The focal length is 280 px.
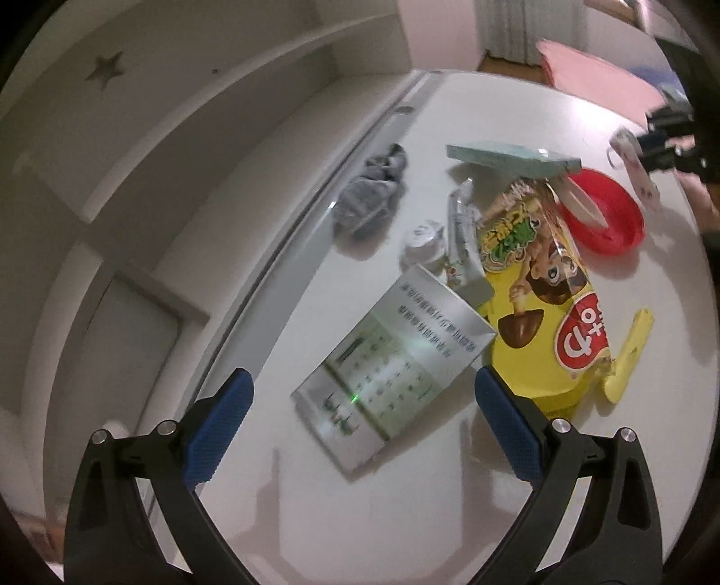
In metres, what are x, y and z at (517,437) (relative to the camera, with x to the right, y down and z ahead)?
(0.047, 0.044, 0.065)

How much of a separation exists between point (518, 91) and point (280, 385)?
17.10 inches

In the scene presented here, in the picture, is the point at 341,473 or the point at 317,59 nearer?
the point at 341,473

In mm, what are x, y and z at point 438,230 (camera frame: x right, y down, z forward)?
(49, -39, 167)

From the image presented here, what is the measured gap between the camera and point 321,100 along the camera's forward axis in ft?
1.109

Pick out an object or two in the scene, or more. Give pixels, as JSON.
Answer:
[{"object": "silver packet", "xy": [391, 360]}]

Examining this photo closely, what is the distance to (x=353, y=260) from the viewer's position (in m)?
0.174

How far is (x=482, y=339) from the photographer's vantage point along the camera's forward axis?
4.09 inches

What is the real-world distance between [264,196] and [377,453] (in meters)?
0.225

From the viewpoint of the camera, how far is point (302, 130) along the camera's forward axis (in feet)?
0.958

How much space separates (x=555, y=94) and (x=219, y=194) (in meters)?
0.476

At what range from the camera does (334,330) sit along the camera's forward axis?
154 millimetres

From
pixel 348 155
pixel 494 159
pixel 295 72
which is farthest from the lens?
pixel 295 72

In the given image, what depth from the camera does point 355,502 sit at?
0.105 meters

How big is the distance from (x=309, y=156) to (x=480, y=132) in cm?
17.2

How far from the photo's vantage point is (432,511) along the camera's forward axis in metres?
0.095

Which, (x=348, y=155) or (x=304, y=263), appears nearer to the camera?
(x=304, y=263)

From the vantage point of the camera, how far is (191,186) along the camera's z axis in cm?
26.3
